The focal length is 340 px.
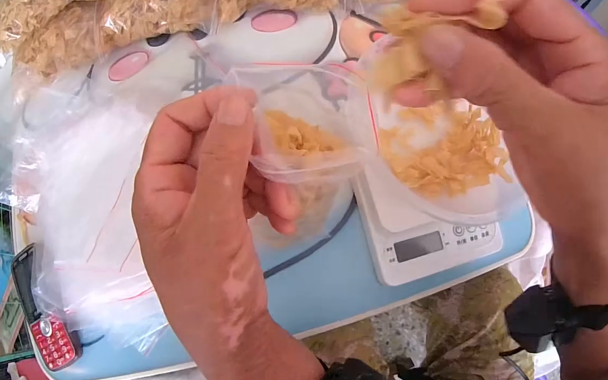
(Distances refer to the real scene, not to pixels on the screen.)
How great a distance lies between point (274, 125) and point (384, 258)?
0.503ft

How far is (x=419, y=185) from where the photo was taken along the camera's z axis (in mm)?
262

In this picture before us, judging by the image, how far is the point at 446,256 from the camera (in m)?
0.281

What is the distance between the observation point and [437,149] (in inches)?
10.77

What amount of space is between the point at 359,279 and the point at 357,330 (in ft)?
0.190

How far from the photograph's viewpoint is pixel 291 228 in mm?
174

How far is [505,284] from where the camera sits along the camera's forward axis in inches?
13.10

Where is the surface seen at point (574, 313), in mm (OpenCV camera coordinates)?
(171, 77, 150)

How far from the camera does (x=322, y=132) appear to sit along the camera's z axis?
223 millimetres

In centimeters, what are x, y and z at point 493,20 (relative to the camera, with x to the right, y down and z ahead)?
(6.6, -6.4, 9.6)

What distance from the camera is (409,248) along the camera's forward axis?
0.911 ft

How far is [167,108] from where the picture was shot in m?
0.159

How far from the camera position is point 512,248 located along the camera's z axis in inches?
11.50

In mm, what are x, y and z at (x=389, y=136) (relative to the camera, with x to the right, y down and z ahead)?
(73, -47, 279)
